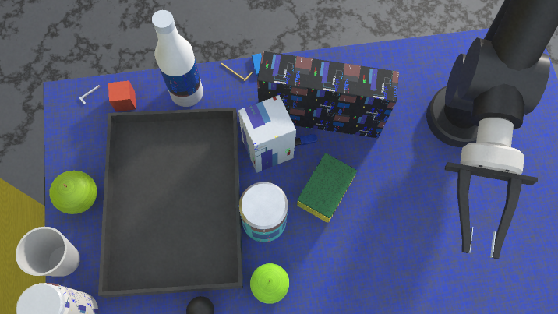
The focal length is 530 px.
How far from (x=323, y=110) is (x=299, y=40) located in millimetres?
1217

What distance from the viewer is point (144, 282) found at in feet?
2.850

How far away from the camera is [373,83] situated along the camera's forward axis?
2.711 feet

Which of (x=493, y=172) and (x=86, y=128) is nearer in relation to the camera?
(x=493, y=172)

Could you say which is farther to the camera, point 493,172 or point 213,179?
point 213,179

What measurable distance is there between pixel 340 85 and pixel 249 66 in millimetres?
246

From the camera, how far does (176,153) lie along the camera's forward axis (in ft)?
3.100

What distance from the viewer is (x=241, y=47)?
2.033m

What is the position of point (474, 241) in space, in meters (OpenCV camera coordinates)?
(0.336, 0.145, 0.900)

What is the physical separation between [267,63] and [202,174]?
0.763ft

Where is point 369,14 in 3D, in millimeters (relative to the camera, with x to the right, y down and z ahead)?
(360, -566, 2093)

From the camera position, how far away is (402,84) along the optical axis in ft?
3.283

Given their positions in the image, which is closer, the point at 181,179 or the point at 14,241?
the point at 181,179

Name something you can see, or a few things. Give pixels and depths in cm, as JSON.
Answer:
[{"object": "block", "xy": [121, 96], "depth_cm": 93.7}, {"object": "plug", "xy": [305, 139], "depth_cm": 95.1}, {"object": "tray", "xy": [171, 203], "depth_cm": 91.4}, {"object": "ball", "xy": [199, 310], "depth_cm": 81.6}]

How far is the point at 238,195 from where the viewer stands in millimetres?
887

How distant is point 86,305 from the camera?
798mm

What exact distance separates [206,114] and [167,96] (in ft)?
0.299

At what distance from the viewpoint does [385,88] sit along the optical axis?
824 mm
